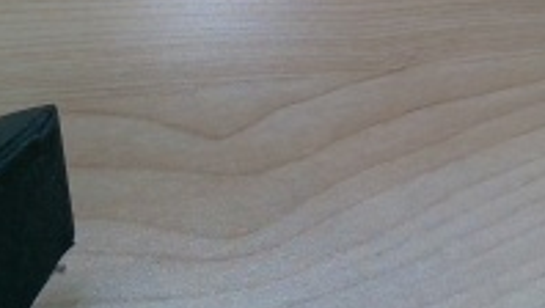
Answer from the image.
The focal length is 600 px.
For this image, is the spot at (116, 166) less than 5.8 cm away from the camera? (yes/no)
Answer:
no
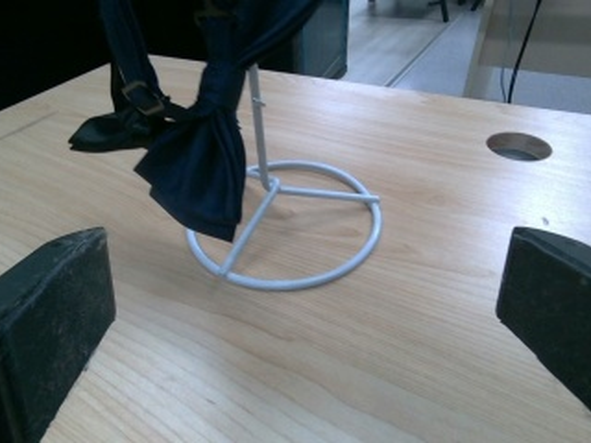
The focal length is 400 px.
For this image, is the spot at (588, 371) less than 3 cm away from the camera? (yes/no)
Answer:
no
